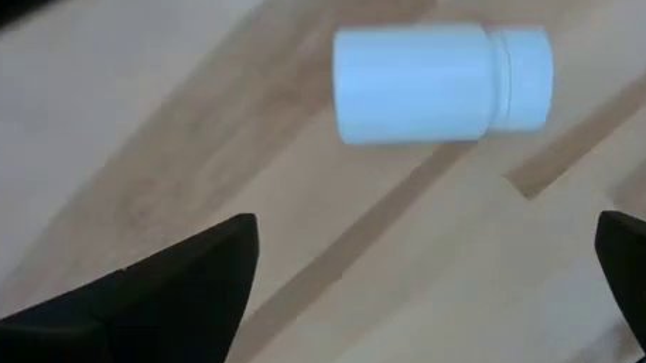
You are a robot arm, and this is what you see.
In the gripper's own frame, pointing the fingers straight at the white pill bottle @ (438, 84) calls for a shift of 0.005 meters right and 0.026 meters up.
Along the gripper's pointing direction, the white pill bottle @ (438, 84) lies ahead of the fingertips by 0.052 meters.
